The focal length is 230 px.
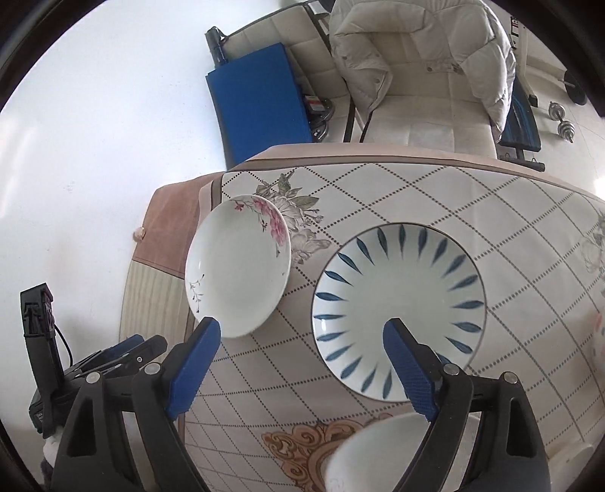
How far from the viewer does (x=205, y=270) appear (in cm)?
36.7

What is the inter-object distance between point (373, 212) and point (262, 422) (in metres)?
0.31

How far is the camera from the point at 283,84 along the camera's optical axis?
613 millimetres

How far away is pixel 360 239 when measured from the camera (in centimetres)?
23.4

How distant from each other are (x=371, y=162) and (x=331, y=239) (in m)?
0.12

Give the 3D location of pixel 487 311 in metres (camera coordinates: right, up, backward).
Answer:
(0.190, -0.055, -0.176)

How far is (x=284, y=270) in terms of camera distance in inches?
11.41

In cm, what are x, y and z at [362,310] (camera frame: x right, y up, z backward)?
(6.6, -5.7, -24.3)

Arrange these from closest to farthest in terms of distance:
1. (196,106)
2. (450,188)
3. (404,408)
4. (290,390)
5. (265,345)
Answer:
(404,408), (450,188), (290,390), (265,345), (196,106)

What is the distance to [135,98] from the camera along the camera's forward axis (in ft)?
1.43

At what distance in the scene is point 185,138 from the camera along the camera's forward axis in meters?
0.64

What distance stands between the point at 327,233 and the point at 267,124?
608 millimetres

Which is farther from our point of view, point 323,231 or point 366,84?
point 366,84

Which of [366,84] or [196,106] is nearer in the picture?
[366,84]

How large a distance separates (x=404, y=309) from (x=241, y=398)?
0.836ft

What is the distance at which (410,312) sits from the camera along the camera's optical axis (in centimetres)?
21.8

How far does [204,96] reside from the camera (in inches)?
25.34

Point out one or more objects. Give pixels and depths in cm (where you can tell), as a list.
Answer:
- white jacket (437, 41)
- blue panel (261, 102): 65.9 cm
- grey flower (291, 211): 31.8 cm
